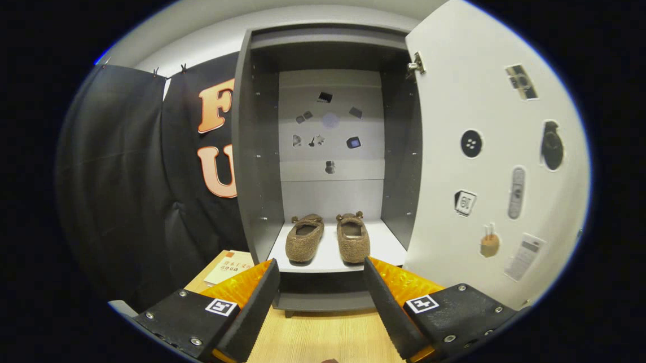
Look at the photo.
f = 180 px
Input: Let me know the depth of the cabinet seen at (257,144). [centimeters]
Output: 38.0 cm.
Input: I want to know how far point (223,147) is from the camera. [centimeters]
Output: 77.7 cm.
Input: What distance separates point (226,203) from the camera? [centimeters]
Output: 83.4 cm.
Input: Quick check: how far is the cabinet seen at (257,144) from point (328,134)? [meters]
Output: 0.261 m.
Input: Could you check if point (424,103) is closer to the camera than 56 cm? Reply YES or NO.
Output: YES.
